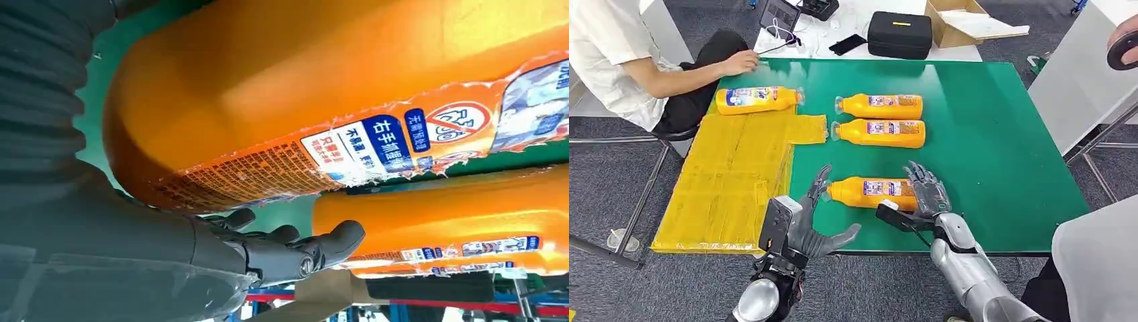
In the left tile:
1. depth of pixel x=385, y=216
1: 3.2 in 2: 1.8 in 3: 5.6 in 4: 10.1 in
4
